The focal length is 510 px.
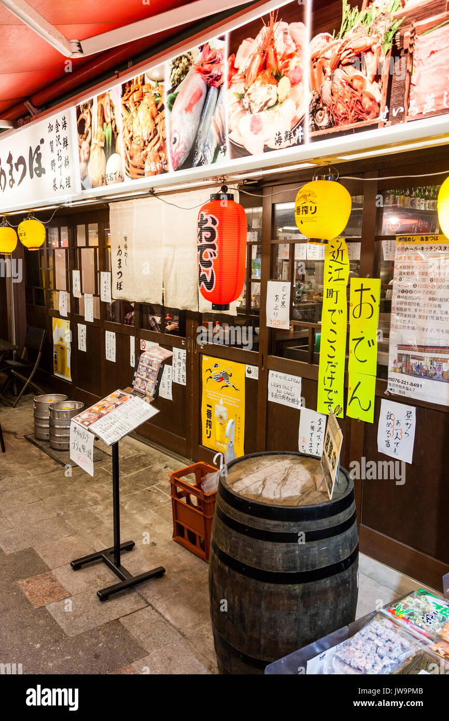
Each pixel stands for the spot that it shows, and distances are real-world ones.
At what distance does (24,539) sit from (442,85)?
5.28m

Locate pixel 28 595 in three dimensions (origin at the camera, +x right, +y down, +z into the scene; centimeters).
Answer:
(-167, 200, 431)

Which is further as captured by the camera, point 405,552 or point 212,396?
point 212,396

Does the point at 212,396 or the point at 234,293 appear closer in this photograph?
the point at 234,293

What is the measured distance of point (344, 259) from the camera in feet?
15.3

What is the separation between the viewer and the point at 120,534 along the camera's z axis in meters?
4.98

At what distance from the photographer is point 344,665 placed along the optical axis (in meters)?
2.40

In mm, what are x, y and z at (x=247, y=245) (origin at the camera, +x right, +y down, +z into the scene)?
(271, -1356, 5938)

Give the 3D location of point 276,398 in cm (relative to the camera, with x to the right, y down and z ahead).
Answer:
(57, 42, 559)

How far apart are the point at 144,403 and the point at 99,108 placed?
3.31 m

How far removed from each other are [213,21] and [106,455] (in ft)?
18.6

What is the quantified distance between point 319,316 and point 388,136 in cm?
224

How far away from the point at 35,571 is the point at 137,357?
3851 millimetres

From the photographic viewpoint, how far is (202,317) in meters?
6.60

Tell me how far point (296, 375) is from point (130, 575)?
2.51 meters

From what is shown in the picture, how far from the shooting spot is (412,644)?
2.49 meters

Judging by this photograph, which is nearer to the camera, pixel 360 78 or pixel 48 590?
pixel 360 78

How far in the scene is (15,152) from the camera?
648cm

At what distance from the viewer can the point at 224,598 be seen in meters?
2.95

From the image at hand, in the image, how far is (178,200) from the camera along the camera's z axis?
20.4ft

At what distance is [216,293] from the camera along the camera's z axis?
4.12m

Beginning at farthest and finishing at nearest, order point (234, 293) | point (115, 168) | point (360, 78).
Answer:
point (115, 168) > point (234, 293) > point (360, 78)

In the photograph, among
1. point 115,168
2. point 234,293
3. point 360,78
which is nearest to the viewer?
point 360,78
